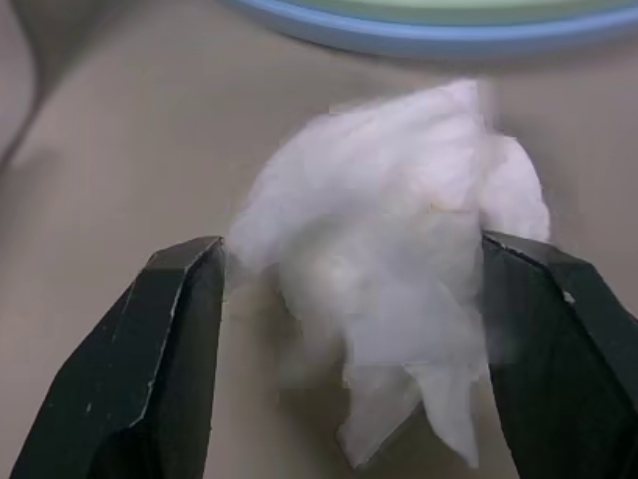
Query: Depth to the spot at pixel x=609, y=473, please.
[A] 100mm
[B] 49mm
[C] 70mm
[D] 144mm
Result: C
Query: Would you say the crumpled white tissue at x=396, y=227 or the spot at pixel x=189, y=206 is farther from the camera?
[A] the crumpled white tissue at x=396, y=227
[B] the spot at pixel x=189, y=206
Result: B
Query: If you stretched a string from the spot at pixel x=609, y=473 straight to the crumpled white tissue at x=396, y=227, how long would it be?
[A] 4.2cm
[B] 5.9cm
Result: A
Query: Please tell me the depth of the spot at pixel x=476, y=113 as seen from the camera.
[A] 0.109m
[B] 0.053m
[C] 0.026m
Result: A
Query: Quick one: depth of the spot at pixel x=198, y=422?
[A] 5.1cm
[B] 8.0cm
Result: B
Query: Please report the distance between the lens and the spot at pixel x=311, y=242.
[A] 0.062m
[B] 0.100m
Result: B
